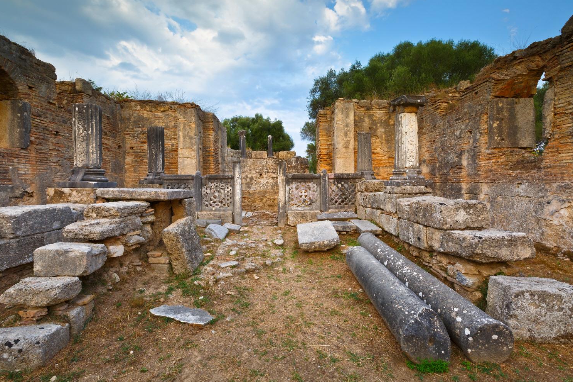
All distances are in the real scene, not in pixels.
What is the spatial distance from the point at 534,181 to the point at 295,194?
213 inches

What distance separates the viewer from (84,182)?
4.26 metres

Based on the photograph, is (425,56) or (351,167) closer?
(351,167)

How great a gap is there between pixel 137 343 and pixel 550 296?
391 centimetres

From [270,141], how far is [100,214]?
1536 centimetres

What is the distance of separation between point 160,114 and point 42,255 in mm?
10530

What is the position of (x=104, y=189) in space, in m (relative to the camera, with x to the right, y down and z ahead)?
(-2.82, -0.02, 3.83)

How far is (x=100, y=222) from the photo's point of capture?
9.95ft

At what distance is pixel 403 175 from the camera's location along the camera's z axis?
5987 mm

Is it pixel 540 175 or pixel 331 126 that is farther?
pixel 331 126

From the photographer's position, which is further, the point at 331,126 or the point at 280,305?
the point at 331,126

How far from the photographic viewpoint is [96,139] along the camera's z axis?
487 centimetres

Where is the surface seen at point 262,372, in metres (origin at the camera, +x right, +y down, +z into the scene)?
(-0.20, 1.51, 2.06)

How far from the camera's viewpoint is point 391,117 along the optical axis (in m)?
11.4

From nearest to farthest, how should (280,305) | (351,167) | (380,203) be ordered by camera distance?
(280,305) → (380,203) → (351,167)

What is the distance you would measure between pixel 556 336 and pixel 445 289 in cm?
92

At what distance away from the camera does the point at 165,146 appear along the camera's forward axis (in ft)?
37.6

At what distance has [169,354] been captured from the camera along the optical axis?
7.34 ft

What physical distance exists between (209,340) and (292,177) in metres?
5.06

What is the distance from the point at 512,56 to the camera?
614cm

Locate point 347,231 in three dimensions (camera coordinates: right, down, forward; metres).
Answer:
(1.47, 0.97, 5.97)

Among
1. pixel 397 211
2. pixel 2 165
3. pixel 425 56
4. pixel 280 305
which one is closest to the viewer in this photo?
pixel 280 305

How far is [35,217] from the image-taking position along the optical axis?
2710 millimetres
